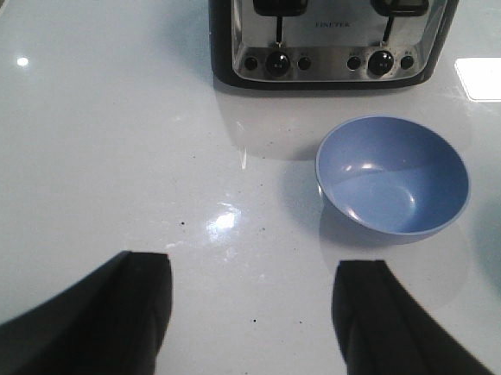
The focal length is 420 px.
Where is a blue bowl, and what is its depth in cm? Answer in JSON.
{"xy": [388, 171], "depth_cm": 43.7}
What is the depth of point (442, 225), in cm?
34.3
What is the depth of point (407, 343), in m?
0.081
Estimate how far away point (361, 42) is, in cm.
46.5
